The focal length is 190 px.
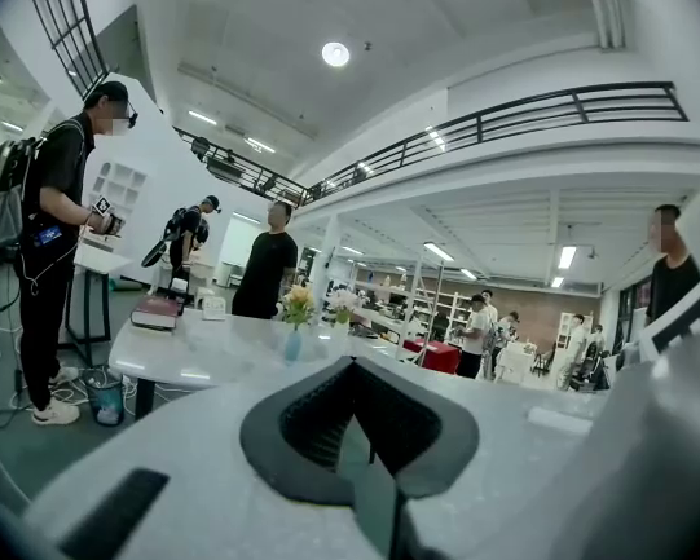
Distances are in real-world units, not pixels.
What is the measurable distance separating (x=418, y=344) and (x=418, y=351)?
93mm

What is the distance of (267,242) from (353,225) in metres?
3.093

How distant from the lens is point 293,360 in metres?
0.743

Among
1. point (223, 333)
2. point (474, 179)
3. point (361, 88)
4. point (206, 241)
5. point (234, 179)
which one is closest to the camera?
point (223, 333)

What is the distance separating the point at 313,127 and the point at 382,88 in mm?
3115

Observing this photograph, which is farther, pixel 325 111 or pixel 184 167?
pixel 325 111

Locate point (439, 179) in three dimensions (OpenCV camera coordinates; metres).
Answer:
(1.076, -1.201, 2.033)

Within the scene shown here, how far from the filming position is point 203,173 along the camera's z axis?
114.80 inches

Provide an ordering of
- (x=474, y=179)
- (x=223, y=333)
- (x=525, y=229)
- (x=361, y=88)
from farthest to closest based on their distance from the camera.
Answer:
(x=361, y=88)
(x=525, y=229)
(x=474, y=179)
(x=223, y=333)

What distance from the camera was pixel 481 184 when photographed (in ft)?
5.347

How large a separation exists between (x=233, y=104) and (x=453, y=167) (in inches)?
300.03

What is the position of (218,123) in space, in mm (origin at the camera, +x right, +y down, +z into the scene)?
(-5135, -5848, 5279)

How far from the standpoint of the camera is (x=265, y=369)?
24.25 inches

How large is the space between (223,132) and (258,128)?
1.481 meters

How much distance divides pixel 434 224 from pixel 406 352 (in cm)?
226.0

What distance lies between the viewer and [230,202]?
3.435m

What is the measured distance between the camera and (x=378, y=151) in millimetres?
3331

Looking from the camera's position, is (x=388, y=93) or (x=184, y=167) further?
(x=388, y=93)

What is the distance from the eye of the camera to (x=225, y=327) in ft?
2.741

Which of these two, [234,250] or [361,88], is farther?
[234,250]

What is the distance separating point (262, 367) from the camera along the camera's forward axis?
614 mm

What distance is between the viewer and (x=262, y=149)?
6.804 meters

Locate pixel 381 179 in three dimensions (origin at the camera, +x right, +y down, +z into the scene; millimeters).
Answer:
(472, -1537, 2719)
